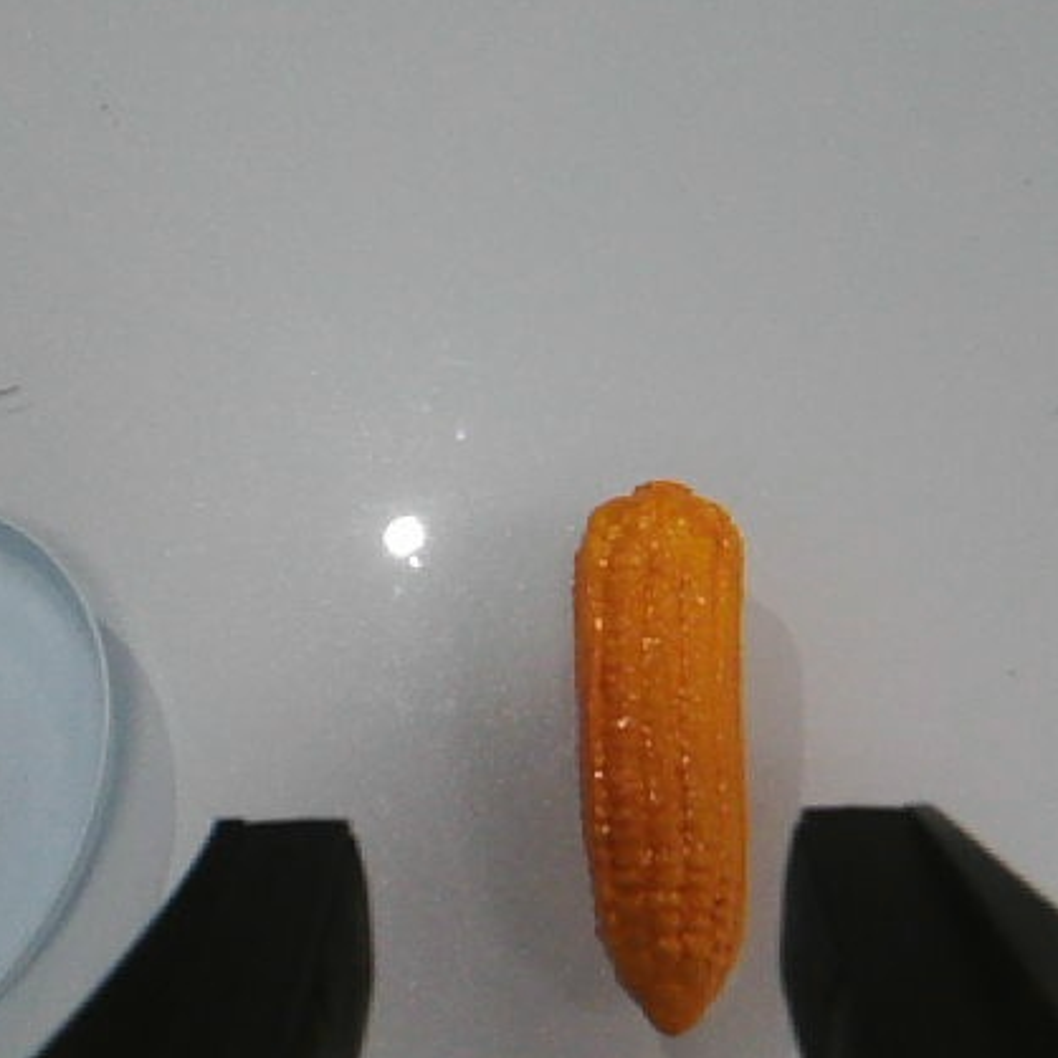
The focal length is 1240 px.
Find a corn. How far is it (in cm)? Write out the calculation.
Location: (659, 560)
Edges: (655, 482), (667, 1031)
Size in pixels = sqrt((667 - 655)**2 + (1031 - 482)**2) = 549 px
Physical size ~ 13.8 cm
Depth = focal length * physical size / size in pixels = 1240 * 13.8 / 549 = 31.2 cm
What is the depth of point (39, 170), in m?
0.48
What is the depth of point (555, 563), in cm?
37.5
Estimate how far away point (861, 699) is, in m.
0.34
